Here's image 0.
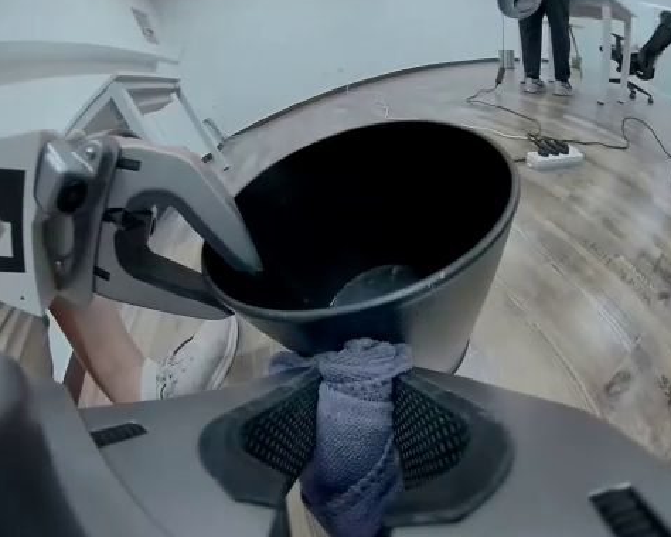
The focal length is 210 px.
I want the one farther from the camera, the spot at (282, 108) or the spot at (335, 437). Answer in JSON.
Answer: {"answer": "spot at (282, 108)"}
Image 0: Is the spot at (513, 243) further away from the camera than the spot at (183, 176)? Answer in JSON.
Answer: {"answer": true}
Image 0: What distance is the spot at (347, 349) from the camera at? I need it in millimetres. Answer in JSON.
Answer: {"answer_mm": 103}
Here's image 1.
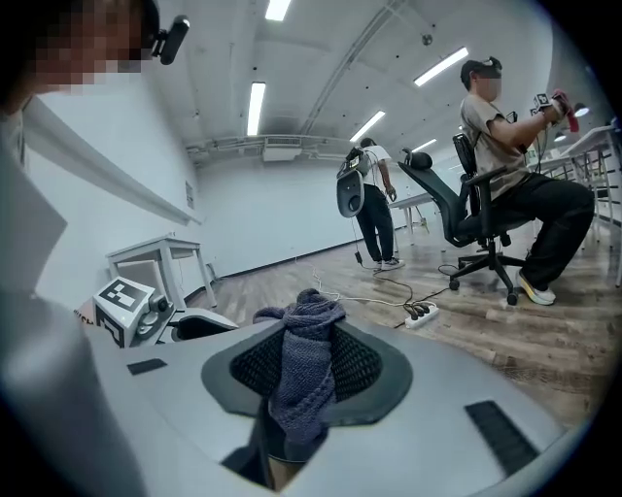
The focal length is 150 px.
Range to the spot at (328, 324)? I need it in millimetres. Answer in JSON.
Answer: {"answer_mm": 88}
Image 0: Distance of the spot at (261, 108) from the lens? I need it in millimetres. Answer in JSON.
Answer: {"answer_mm": 2614}
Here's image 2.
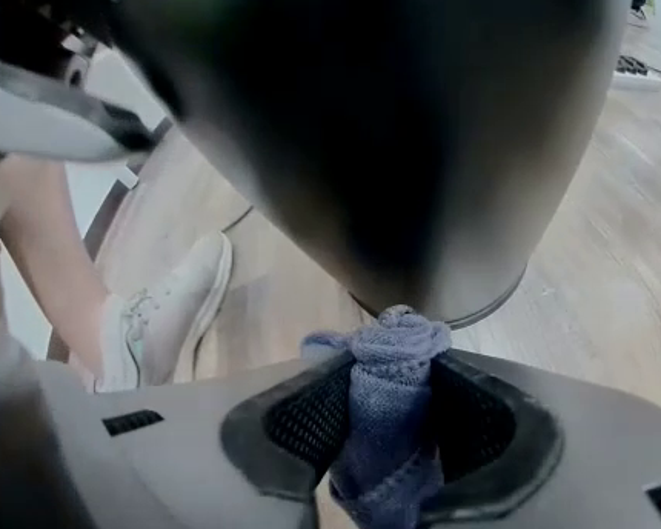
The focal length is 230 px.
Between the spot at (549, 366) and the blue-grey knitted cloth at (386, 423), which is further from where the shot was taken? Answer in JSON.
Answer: {"answer": "spot at (549, 366)"}
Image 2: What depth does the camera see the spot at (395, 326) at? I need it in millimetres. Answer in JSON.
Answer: {"answer_mm": 96}
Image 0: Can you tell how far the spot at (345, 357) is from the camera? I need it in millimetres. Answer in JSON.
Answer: {"answer_mm": 100}
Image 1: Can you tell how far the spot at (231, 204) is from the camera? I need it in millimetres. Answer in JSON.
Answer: {"answer_mm": 3261}
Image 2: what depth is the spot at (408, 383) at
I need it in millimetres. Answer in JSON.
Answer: {"answer_mm": 82}
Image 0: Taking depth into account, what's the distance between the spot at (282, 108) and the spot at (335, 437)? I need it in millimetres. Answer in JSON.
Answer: {"answer_mm": 3624}
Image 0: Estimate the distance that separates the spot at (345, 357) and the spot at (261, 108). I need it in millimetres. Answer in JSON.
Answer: {"answer_mm": 3616}
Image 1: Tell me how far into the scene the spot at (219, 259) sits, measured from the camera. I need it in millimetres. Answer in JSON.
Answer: {"answer_mm": 3143}
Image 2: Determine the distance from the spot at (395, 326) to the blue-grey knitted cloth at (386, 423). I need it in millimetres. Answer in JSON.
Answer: {"answer_mm": 40}
